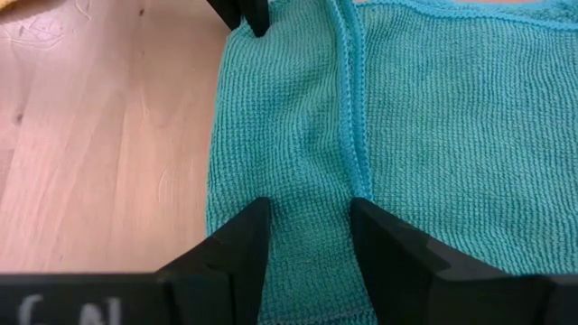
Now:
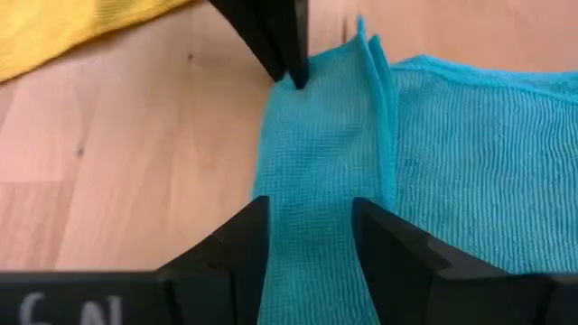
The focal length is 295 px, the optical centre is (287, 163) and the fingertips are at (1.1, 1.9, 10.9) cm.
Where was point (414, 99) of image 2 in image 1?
[384, 36]
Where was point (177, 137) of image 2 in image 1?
[127, 96]
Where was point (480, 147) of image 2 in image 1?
[458, 82]
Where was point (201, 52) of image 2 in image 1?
[153, 6]
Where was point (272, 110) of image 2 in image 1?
[229, 60]
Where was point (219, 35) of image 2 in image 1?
out of view
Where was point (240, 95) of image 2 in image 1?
[196, 47]
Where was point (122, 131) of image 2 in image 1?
[66, 93]
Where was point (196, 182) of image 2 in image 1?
[148, 142]
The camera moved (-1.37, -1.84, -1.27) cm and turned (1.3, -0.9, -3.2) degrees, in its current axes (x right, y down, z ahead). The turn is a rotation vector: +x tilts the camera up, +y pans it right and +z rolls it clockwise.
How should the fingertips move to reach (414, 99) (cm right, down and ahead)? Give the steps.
In image 1: (384, 36)
Lens distortion: small
Without the rotation = (384, 36) rotated by (-1.3, 0.9, 3.2) degrees = (395, 49)
Parallax in y = 49 - 99 = -50 px
Pixels from centre = 49 - 163 = -114 px
Depth = (focal length × move down - pixels from centre × move ahead) / parallax = (295 × (-1.84) - (-114) × (-1.27)) / (-50) = (-542.8 - 144.78) / (-50) = -687.58 / (-50) = 13.8 cm
Right of the camera = (x - centre x) × depth / focal length = (414 - 287) × 13.8 / 295 = 5.9 cm
Down from the camera = (y - centre y) × depth / focal length = (99 - 163) × 13.8 / 295 = -3.0 cm
Offset = (right, down, depth) - fingertips = (5.9, -3.0, 13.8) - (1.1, 1.9, 10.9) = (4.8, -4.9, 2.9) cm
Would closing now pinch that exact spot? no
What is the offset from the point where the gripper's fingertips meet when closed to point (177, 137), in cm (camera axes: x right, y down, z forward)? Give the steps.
In image 1: (127, 96)
Lens distortion: small
Without the rotation = (127, 96) rotated by (-1.3, 0.9, 3.2) degrees = (137, 95)
Parallax in y = 95 - 137 = -42 px
Pixels from centre = 95 - 163 = -68 px
Depth = (focal length × move down - pixels from centre × move ahead) / parallax = (295 × (-1.84) - (-68) × (-1.27)) / (-42) = (-542.8 - 86.36) / (-42) = -629.16 / (-42) = 15.0 cm
Right of the camera = (x - centre x) × depth / focal length = (177 - 287) × 15.0 / 295 = -5.6 cm
Down from the camera = (y - centre y) × depth / focal length = (137 - 163) × 15.0 / 295 = -1.3 cm
Offset = (right, down, depth) - fingertips = (-5.6, -1.3, 15.0) - (1.1, 1.9, 10.9) = (-6.7, -3.2, 4.1) cm
Would closing now pinch that exact spot? no
